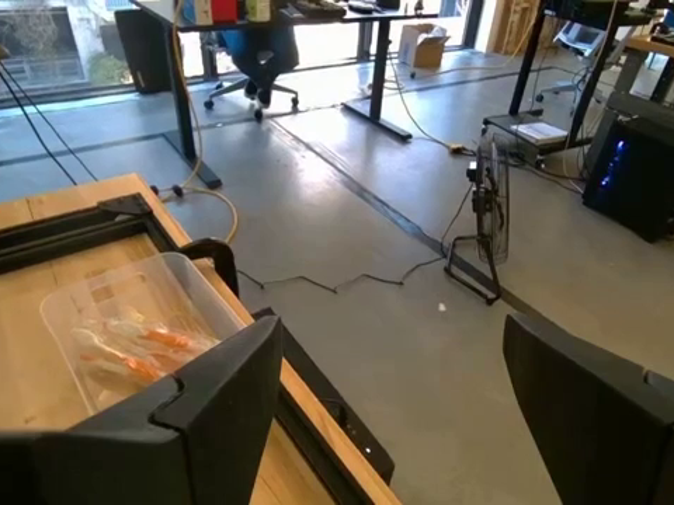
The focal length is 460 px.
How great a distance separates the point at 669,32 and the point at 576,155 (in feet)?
2.938

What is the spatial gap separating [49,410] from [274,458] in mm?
215

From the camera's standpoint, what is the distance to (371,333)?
1.675m

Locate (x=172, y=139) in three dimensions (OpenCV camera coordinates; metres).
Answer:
(-1.015, -0.699, 2.843)

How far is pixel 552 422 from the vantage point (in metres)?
0.083

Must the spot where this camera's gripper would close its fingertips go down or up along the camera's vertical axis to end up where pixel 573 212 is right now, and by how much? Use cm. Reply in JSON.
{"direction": "up", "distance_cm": 24.2}

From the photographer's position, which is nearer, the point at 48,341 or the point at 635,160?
the point at 48,341

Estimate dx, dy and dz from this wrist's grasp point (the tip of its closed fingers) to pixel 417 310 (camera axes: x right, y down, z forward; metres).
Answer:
(0.304, 0.210, 1.666)

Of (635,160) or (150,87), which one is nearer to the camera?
(635,160)

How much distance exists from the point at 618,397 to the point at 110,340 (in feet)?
1.521

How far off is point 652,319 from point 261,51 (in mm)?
2437

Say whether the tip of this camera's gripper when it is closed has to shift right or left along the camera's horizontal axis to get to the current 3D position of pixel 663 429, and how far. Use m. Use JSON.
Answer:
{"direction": "right", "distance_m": 0.027}

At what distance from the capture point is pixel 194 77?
139.82 inches

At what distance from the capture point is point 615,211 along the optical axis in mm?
2404

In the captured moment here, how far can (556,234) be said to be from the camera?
2272 millimetres

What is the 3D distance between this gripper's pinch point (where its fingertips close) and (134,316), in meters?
0.435

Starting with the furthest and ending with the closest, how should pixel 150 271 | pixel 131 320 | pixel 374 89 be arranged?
1. pixel 374 89
2. pixel 150 271
3. pixel 131 320

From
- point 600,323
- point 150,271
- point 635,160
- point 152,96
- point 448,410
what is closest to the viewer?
point 150,271

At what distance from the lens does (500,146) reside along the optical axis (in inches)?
70.71

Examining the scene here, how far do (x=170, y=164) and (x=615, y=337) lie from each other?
92.99 inches

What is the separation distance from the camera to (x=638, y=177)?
225.1 centimetres

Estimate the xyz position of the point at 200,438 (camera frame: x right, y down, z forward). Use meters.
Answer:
(-0.019, 0.025, 0.063)

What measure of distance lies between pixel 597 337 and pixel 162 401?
77.68 inches

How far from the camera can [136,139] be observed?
111.62 inches

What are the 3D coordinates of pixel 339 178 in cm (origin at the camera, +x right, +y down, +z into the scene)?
(1.6, -42.6, 262.7)

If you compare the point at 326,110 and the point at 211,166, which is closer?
the point at 211,166

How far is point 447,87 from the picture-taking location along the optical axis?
4138 millimetres
